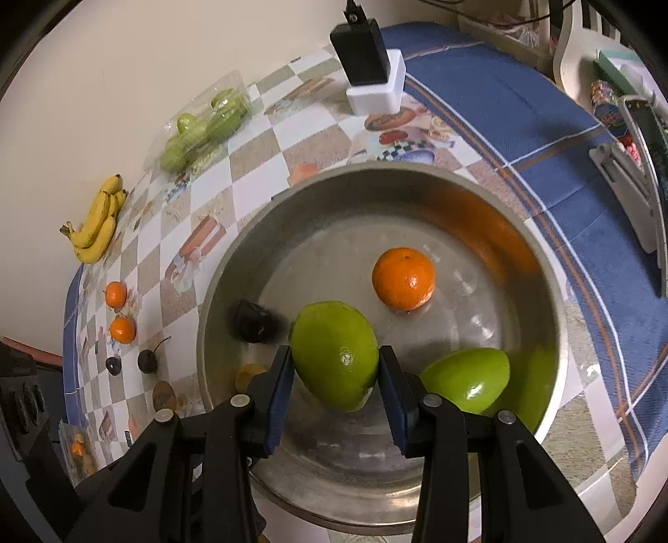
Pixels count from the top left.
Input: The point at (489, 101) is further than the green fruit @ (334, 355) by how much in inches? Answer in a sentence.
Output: That's about 2.9in.
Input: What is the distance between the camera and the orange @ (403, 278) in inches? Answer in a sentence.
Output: It's roughly 5.2in from the lens.
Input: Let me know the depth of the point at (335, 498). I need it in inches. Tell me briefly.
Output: Roughly 4.9in from the viewpoint.
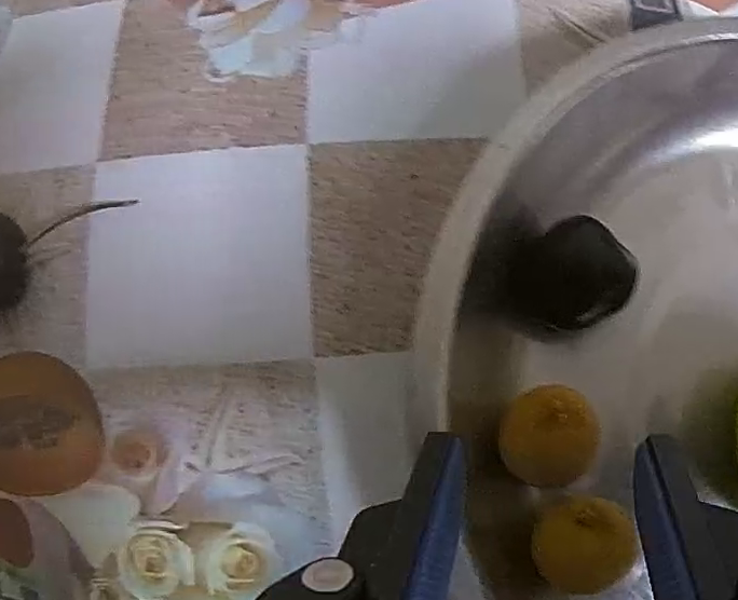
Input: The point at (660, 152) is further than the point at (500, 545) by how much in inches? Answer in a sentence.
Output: That's about 1.3in.
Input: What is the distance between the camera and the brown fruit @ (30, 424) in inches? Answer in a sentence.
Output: It's roughly 6.8in from the lens.
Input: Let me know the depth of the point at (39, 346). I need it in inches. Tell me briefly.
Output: Roughly 7.0in from the viewpoint.
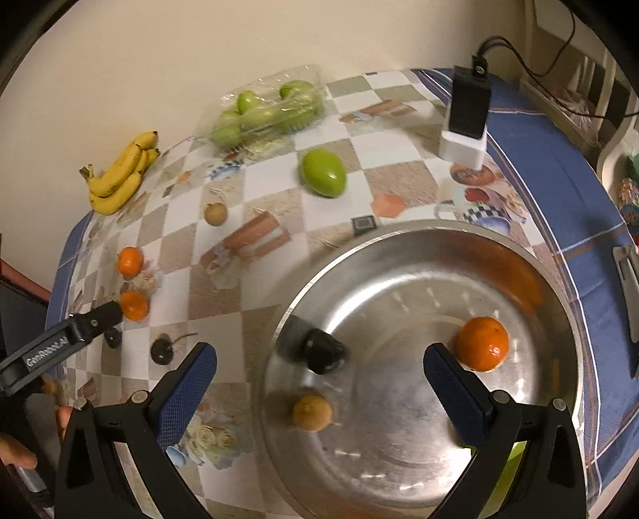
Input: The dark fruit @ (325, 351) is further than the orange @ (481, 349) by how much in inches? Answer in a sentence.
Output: That's about 1.4in.
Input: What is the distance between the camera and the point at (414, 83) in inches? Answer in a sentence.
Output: It's roughly 11.2in from the lens.
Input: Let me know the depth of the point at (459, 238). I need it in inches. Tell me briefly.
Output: Roughly 6.0in from the viewpoint.
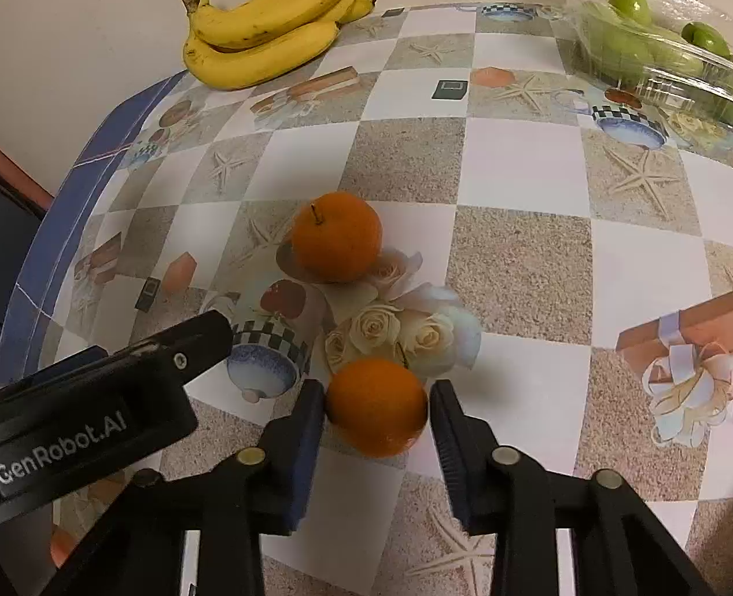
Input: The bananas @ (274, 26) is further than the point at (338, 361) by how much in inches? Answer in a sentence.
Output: That's about 3.0in.
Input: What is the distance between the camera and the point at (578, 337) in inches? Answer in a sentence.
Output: It's roughly 5.0in from the lens.
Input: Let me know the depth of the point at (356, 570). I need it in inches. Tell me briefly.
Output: Roughly 4.6in from the viewpoint.
